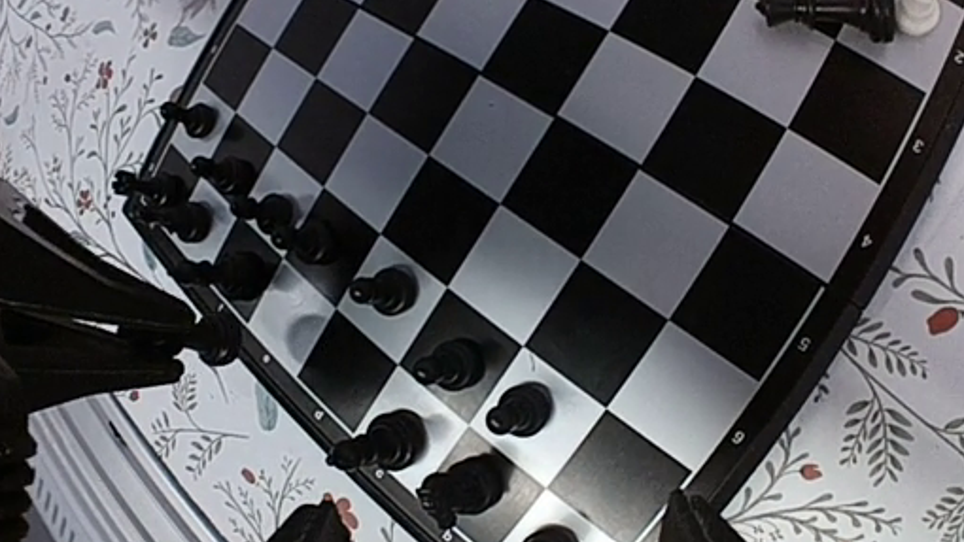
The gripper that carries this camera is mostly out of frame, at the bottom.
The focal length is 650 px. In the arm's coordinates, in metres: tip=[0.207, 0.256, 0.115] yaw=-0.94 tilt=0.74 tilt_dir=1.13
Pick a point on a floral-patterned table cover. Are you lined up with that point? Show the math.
Floral-patterned table cover: pixel (917, 501)
Spot straight below the gripper: (625, 438)
Gap right in the image ≈ 0.090 m
Gap up in the image ≈ -0.027 m
Image right, in the arm's axes = (cos(yaw), sin(yaw)) = (cos(-0.94), sin(-0.94)) = (0.590, -0.808)
Image up, in the arm's axes = (-sin(yaw), cos(yaw)) = (0.808, 0.590)
Move = gap right * image right + gap up * image up = 0.090 * (0.590, -0.808) + (-0.027) * (0.808, 0.590) = (0.031, -0.089) m
Goal = tip + move = (0.207, 0.256) + (0.031, -0.089) = (0.238, 0.167) m
Distance to move = sqrt(0.031^2 + (-0.089)^2) = 0.094 m
Lined up (within 0.02 m)? 0.094 >= 0.02, so no
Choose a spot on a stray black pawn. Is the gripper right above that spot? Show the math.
Stray black pawn: pixel (394, 442)
Spot straight below the gripper: (625, 438)
Gap right in the image ≈ -0.071 m
Gap up in the image ≈ -0.003 m
Image right, in the arm's axes = (cos(yaw), sin(yaw)) = (cos(-0.94), sin(-0.94)) = (0.590, -0.808)
Image up, in the arm's axes = (-sin(yaw), cos(yaw)) = (0.808, 0.590)
Move = gap right * image right + gap up * image up = -0.071 * (0.590, -0.808) + (-0.003) * (0.808, 0.590) = (-0.044, 0.056) m
Goal = tip + move = (0.207, 0.256) + (-0.044, 0.056) = (0.163, 0.312) m
Distance to move = sqrt((-0.044)^2 + 0.056^2) = 0.071 m
Lined up (within 0.02 m)? 0.071 >= 0.02, so no
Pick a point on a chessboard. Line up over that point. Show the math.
Chessboard: pixel (628, 193)
Spot straight below the gripper: (625, 438)
Gap right in the image ≈ 0.004 m
Gap up in the image ≈ 0.071 m
Image right, in the arm's axes = (cos(yaw), sin(yaw)) = (cos(-0.94), sin(-0.94)) = (0.590, -0.808)
Image up, in the arm's axes = (-sin(yaw), cos(yaw)) = (0.808, 0.590)
Move = gap right * image right + gap up * image up = 0.004 * (0.590, -0.808) + 0.071 * (0.808, 0.590) = (0.060, 0.039) m
Goal = tip + move = (0.207, 0.256) + (0.060, 0.039) = (0.267, 0.295) m
Distance to move = sqrt(0.060^2 + 0.039^2) = 0.072 m
Lined up to begin with (within 0.02 m)? 0.072 >= 0.02, so no
